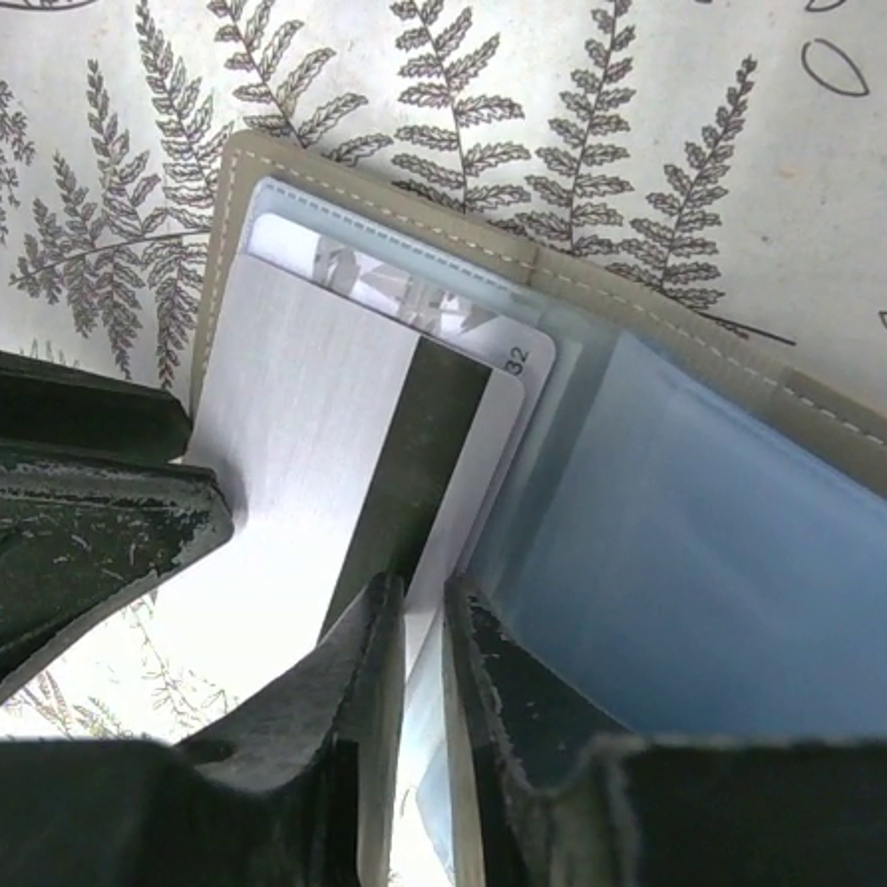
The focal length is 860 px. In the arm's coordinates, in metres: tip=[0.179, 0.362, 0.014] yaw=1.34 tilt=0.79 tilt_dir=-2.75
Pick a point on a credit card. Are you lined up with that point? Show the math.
Credit card: pixel (313, 398)
Spot straight below the gripper: (421, 592)
Error right in the picture ≈ -0.019 m
Error up in the picture ≈ 0.034 m
Picture right, in the arm's axes = (cos(yaw), sin(yaw)) = (cos(1.34), sin(1.34)) = (0.229, 0.973)
Picture up, in the arm's axes = (-sin(yaw), cos(yaw)) = (-0.973, 0.229)
Move = error right × picture right + error up × picture up = -0.019 × (0.229, 0.973) + 0.034 × (-0.973, 0.229) = (-0.037, -0.011) m
New position = tip + move = (0.179, 0.362) + (-0.037, -0.011) = (0.142, 0.351) m
Distance to move = √((-0.037)² + (-0.011)²) = 0.039 m
Lined up (within 0.02 m)? 0.039 ≥ 0.02, so no
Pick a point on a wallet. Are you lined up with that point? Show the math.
Wallet: pixel (808, 577)
Spot straight below the gripper: (421, 592)
Error right in the picture ≈ 0.062 m
Error up in the picture ≈ 0.017 m
Picture right, in the arm's axes = (cos(yaw), sin(yaw)) = (cos(1.34), sin(1.34)) = (0.229, 0.973)
Picture up, in the arm's axes = (-sin(yaw), cos(yaw)) = (-0.973, 0.229)
Move = error right × picture right + error up × picture up = 0.062 × (0.229, 0.973) + 0.017 × (-0.973, 0.229) = (-0.002, 0.064) m
New position = tip + move = (0.179, 0.362) + (-0.002, 0.064) = (0.177, 0.426) m
Distance to move = √((-0.002)² + 0.064²) = 0.064 m
Lined up (within 0.02 m)? 0.064 ≥ 0.02, so no
